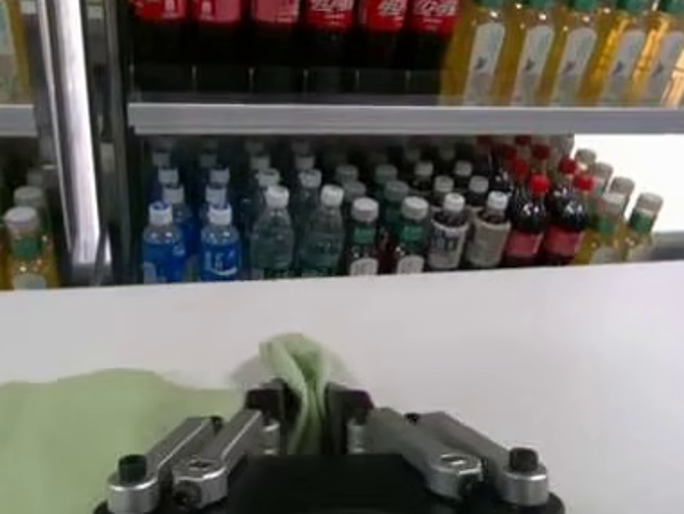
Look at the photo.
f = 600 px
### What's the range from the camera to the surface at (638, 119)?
From the viewpoint of this photo, the surface at (638, 119) is 0.826 metres away.

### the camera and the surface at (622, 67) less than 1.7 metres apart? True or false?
true

